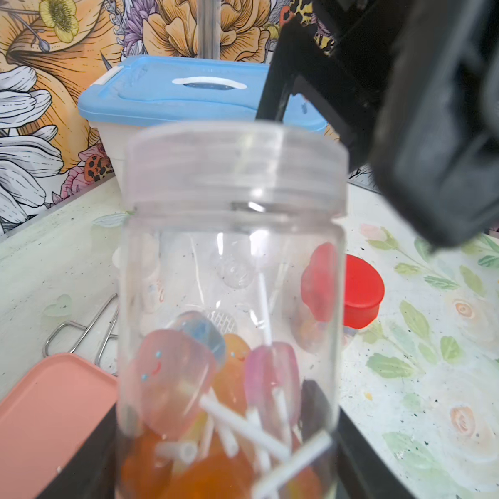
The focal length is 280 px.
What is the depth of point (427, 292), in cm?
41.1
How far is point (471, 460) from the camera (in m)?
0.273
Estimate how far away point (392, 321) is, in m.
0.374
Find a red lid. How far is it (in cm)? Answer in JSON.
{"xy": [363, 279], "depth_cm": 28.5}
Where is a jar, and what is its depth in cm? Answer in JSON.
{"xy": [227, 406], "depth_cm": 6.2}
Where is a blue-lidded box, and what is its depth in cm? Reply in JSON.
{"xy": [152, 90], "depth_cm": 41.2}
